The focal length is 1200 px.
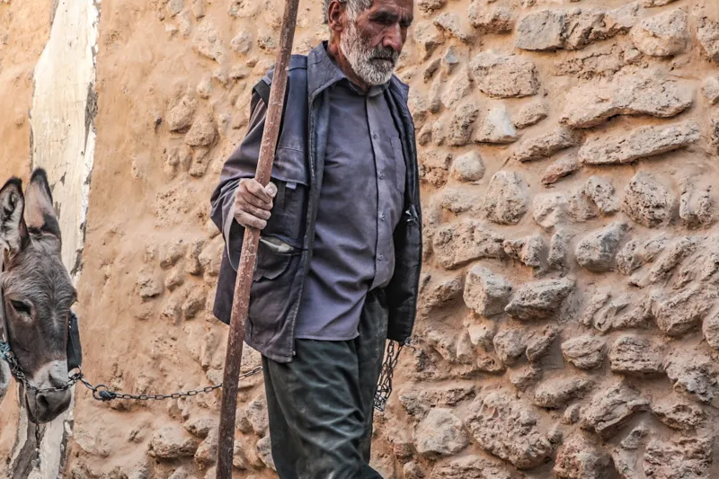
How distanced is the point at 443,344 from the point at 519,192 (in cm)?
62

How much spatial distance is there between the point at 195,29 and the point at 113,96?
0.69 m

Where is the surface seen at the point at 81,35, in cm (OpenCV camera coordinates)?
(-155, -114, 662)

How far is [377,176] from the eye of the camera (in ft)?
11.2

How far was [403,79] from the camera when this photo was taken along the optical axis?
493cm

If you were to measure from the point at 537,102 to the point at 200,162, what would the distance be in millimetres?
1897

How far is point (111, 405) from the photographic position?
5895 mm

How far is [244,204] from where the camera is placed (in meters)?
3.24

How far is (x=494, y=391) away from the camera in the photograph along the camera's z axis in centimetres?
434

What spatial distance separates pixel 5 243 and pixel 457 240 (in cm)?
165

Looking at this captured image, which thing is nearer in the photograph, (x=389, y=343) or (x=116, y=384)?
(x=389, y=343)

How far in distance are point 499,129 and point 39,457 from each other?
3.23 meters

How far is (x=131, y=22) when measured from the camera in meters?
6.29

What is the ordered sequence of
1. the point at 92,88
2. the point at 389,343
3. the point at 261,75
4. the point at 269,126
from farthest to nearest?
the point at 92,88 > the point at 261,75 > the point at 389,343 > the point at 269,126

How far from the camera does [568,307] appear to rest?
419 cm

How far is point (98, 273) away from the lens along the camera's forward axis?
6154 mm

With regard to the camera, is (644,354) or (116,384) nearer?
(644,354)

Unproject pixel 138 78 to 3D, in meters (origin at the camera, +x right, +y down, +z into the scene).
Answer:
(-1.14, -0.83, 6.15)

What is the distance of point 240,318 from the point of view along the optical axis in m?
3.28

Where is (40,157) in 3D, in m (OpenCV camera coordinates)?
(-1.86, -0.48, 6.90)

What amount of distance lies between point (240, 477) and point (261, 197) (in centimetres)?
229

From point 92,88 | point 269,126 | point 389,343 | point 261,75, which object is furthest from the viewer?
point 92,88

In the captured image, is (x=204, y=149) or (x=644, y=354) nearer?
(x=644, y=354)
